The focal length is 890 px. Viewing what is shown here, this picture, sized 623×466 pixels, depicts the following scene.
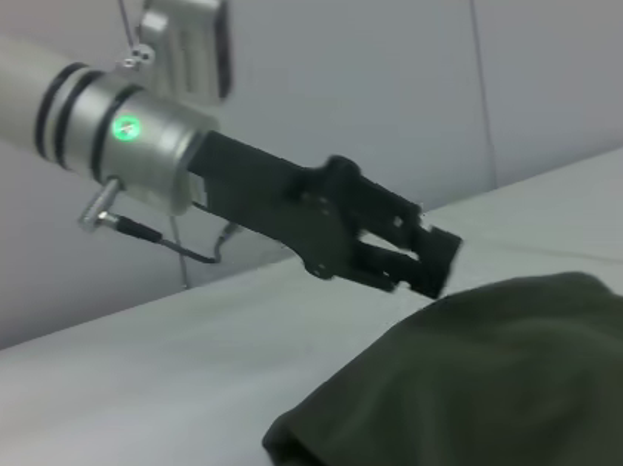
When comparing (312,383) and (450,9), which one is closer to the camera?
(312,383)

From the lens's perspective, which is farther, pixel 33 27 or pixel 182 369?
pixel 33 27

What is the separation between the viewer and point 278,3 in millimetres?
941

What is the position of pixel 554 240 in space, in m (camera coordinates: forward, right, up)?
(0.787, 0.213, -0.007)

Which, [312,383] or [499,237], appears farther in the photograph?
[499,237]

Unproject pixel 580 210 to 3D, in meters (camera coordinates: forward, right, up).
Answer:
(0.880, 0.263, 0.022)

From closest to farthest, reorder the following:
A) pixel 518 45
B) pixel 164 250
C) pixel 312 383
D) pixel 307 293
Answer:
1. pixel 312 383
2. pixel 307 293
3. pixel 164 250
4. pixel 518 45

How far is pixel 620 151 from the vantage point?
114.7 cm

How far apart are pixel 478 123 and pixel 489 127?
0.053 feet

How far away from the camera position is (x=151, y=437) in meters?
0.531

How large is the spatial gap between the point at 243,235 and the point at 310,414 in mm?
514

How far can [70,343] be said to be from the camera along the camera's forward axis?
2.545ft

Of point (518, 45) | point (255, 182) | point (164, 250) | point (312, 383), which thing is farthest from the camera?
point (518, 45)

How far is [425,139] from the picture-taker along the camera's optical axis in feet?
3.424

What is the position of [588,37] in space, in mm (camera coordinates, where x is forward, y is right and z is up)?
(1124, 342, 241)

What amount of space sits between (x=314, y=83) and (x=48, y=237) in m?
0.323

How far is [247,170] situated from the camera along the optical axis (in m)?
0.477

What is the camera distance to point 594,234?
2.570ft

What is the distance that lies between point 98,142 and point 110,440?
0.605 ft

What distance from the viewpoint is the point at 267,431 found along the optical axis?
493mm

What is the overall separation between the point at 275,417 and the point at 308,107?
1.685 feet

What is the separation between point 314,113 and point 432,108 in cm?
15.2

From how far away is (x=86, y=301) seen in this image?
0.890 m
